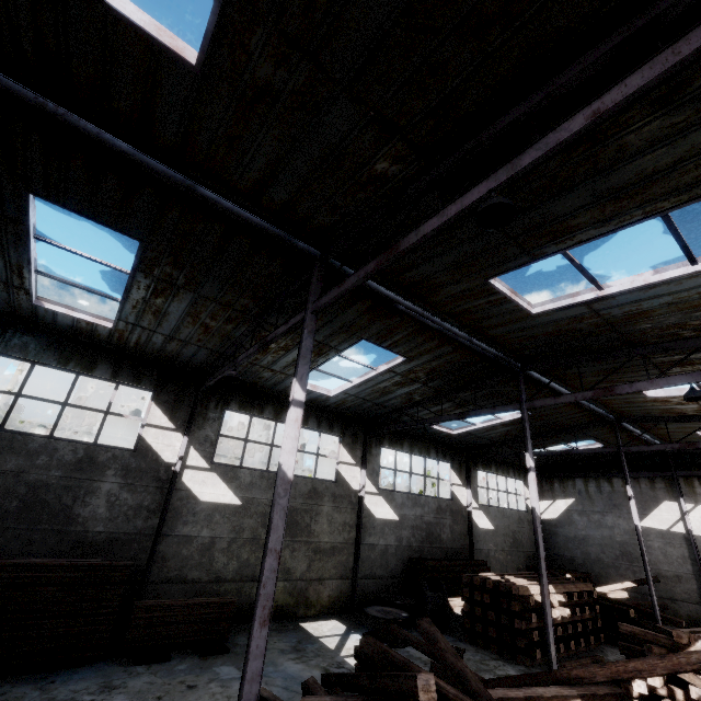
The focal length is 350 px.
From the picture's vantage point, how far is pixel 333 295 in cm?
641

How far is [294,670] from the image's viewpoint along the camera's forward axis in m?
8.77

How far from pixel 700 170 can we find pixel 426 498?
1723cm

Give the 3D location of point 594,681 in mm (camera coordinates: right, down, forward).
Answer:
(4085, 5554, 5875)

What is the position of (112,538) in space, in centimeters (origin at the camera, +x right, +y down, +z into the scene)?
(-703, 554, 1034)

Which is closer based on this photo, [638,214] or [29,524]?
[638,214]

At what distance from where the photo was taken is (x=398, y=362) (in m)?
11.9

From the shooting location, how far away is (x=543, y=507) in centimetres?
2423

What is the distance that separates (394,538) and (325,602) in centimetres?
429

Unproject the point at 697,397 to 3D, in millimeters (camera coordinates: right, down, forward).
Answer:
(8075, 1084, 8164)

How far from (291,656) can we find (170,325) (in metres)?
9.85

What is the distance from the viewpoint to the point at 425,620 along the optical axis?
6820mm

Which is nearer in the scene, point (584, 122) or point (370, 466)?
point (584, 122)

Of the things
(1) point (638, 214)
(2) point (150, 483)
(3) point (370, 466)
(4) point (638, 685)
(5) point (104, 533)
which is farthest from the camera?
(3) point (370, 466)

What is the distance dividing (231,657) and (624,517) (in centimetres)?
2251

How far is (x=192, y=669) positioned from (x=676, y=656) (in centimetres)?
970

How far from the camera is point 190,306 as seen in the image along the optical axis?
9.46 meters

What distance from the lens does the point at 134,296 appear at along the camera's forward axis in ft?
30.0

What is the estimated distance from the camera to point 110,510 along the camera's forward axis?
34.4ft

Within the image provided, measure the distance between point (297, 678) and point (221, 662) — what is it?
2018 mm

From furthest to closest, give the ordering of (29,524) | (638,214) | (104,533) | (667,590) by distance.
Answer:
(667,590), (104,533), (29,524), (638,214)

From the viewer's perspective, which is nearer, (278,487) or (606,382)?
(278,487)

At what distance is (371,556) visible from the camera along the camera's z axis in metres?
15.5
